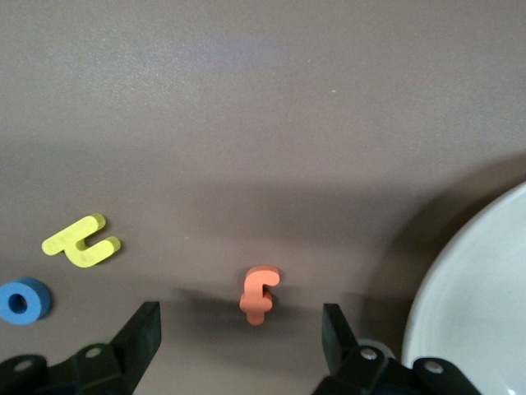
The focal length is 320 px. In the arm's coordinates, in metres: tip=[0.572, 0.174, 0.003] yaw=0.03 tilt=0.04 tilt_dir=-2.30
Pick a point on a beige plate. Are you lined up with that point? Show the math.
Beige plate: at (481, 296)
Spot straight below the gripper: (244, 311)
Gap right in the picture ≈ 0.122 m
Gap up in the picture ≈ 0.007 m
Picture right, in the arm's axes = (cos(yaw), sin(yaw)) = (cos(0.03), sin(0.03)) = (1.000, 0.030)
Picture up, in the arm's axes = (-sin(yaw), cos(yaw)) = (-0.030, 1.000)
Move = gap right × picture right + gap up × picture up = 0.122 × (1.000, 0.030) + 0.007 × (-0.030, 1.000) = (0.122, 0.011) m
Target = tip + move = (0.572, 0.174) + (0.122, 0.011) = (0.694, 0.185) m
Length of the move = √(0.122² + 0.011²) = 0.122 m
Lined up (within 0.02 m)? 0.122 ≥ 0.02, so no
